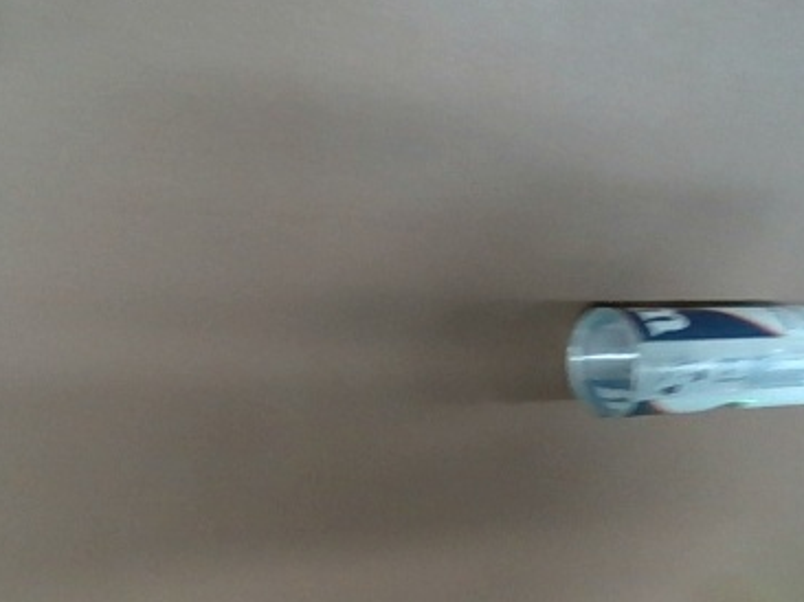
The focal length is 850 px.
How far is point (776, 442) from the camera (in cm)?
72.7
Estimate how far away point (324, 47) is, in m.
0.467
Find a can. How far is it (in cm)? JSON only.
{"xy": [693, 357], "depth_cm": 55.6}
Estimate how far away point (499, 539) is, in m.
0.656
